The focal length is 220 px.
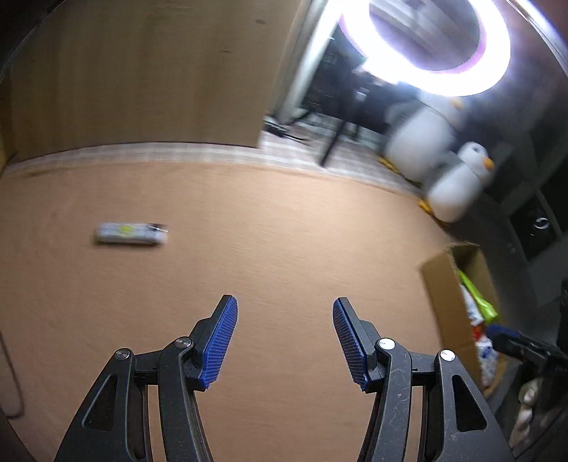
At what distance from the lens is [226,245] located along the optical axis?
228 mm

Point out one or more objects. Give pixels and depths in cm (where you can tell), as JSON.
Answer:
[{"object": "wooden cabinet", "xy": [142, 71]}, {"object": "mat", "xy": [284, 230], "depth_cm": 26.2}]

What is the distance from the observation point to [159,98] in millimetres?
230

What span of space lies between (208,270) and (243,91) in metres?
0.253

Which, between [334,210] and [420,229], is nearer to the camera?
[334,210]

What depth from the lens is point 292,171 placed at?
1.070 ft

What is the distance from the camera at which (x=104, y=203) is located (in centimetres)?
20.0

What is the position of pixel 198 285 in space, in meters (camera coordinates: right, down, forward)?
(-0.083, 0.042, 0.197)

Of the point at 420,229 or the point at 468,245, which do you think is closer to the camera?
the point at 468,245

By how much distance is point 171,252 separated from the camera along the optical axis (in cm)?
20.4

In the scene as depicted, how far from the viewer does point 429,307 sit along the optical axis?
0.892 ft

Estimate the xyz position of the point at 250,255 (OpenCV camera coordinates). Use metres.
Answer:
(-0.037, 0.014, 0.231)

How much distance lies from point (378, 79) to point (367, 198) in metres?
0.222

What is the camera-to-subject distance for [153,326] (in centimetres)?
16.2

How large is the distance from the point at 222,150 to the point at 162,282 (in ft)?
0.727

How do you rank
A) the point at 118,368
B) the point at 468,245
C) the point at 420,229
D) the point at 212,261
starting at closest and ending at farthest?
the point at 118,368 < the point at 212,261 < the point at 468,245 < the point at 420,229

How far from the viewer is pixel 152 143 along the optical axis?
0.907 feet

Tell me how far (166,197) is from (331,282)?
0.222 m
